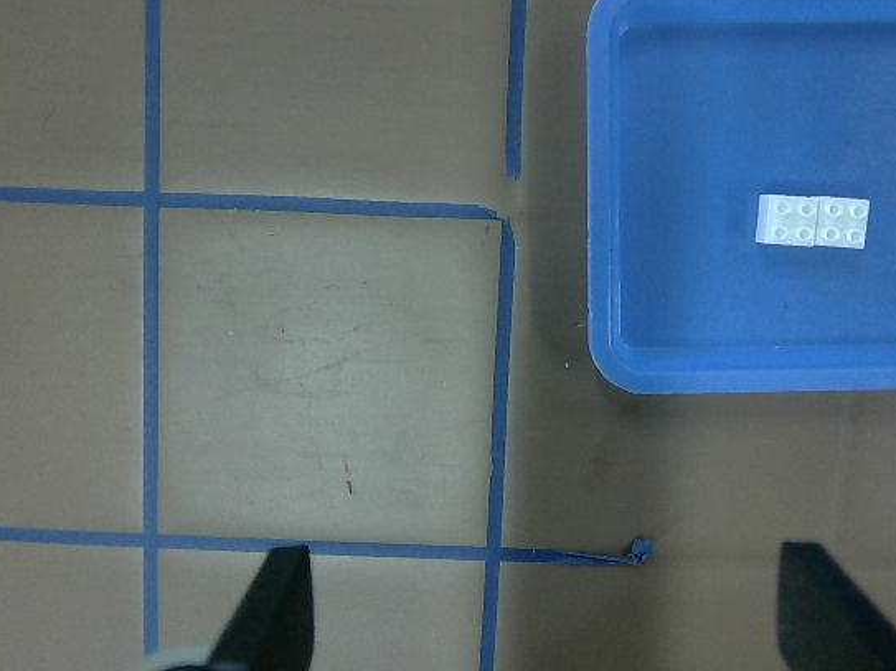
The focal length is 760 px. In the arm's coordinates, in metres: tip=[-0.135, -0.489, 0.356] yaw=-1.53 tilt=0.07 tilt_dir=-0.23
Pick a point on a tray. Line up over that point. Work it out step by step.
Tray: at (743, 84)
Going straight down, the gripper lands at: (503, 335)
Error right in the image ≈ 0.164 m
Error up in the image ≈ 0.164 m
Image right, in the arm's axes = (cos(yaw), sin(yaw)) = (cos(-1.53), sin(-1.53)) = (0.041, -0.999)
Image up, in the arm's axes = (-sin(yaw), cos(yaw)) = (0.999, 0.041)
Move = error right × image right + error up × image up = 0.164 × (0.041, -0.999) + 0.164 × (0.999, 0.041) = (0.171, -0.157) m
Target = tip + move = (-0.135, -0.489) + (0.171, -0.157) = (0.036, -0.646) m
Distance to move = √(0.171² + (-0.157)²) = 0.232 m
Already lined up (within 0.02 m)? 0.232 ≥ 0.02, so no
